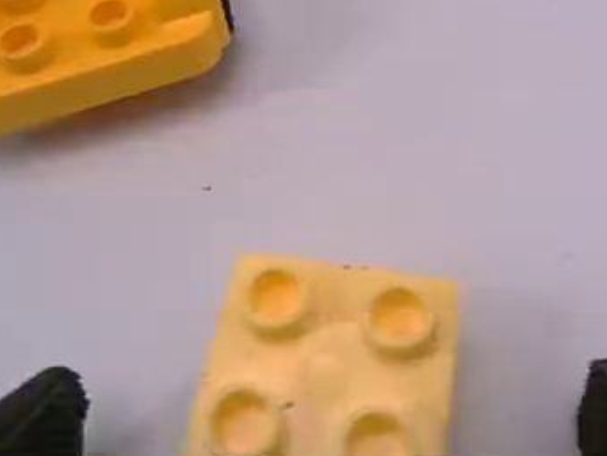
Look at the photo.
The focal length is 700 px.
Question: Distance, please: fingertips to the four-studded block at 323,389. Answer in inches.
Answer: 0.5 in

